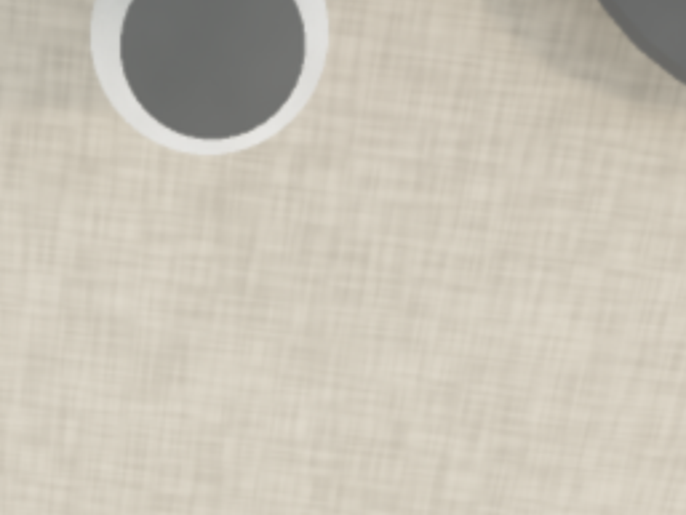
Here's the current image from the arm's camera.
From where the picture was taken, the bottle near column 209, row 33 is about 16 centimeters away.
From where the picture was taken, point column 297, row 332 is about 29 centimeters away.
Point column 556, row 497 sits 32 centimeters from the camera.
